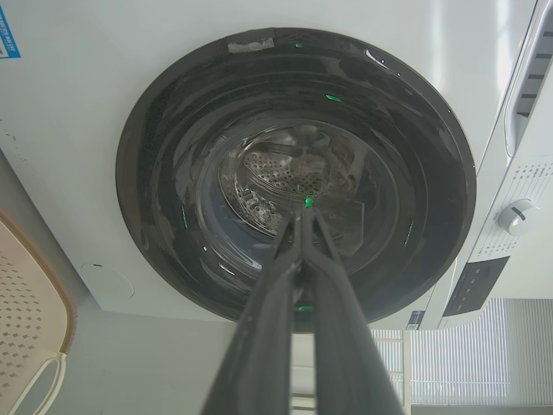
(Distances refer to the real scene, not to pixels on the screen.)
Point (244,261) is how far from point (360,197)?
24.6 cm
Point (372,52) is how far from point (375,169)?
15.6 cm
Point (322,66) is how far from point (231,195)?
27.5 cm
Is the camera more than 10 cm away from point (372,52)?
Yep.
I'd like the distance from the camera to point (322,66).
Looks like 30.3 cm.
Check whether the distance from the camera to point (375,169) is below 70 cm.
Yep.
